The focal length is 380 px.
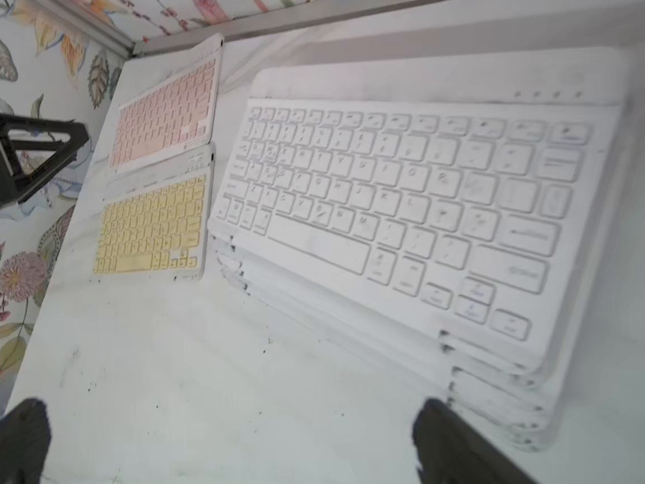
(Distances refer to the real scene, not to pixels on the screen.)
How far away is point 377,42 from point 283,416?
0.294 m

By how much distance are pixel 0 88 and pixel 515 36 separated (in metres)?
0.690

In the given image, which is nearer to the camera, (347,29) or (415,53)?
(415,53)

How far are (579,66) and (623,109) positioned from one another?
2.6 cm

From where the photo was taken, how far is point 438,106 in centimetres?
24.1

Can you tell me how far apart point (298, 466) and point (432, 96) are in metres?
0.253

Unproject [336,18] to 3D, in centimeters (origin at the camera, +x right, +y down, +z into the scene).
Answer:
(1.2, -21.3, 38.4)

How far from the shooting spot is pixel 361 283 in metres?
0.249

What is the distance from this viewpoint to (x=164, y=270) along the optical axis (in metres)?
0.417

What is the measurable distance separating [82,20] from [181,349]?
555 millimetres

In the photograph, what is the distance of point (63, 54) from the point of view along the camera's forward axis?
56.2 centimetres

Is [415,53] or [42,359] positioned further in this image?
[42,359]

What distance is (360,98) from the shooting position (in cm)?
27.3

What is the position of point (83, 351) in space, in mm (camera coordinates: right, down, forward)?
(-330, 144, 473)

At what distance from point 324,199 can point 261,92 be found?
12.4cm

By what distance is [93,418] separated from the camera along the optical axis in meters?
0.430

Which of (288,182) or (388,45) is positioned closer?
(288,182)

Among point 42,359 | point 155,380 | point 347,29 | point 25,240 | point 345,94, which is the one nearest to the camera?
point 345,94

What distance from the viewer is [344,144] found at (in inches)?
10.63

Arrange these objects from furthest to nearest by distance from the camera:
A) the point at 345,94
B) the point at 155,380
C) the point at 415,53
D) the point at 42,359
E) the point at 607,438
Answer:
1. the point at 42,359
2. the point at 155,380
3. the point at 415,53
4. the point at 345,94
5. the point at 607,438

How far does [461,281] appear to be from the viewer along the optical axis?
0.222 m

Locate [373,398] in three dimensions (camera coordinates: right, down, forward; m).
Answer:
(0.030, 0.095, 0.274)

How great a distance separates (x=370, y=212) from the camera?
254 millimetres
